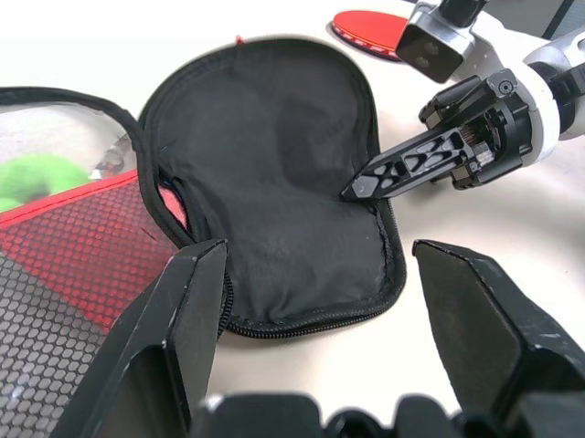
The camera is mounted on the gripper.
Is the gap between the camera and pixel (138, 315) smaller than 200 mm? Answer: yes
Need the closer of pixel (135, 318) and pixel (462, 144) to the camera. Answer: pixel (135, 318)
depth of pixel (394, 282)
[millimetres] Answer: 201 mm
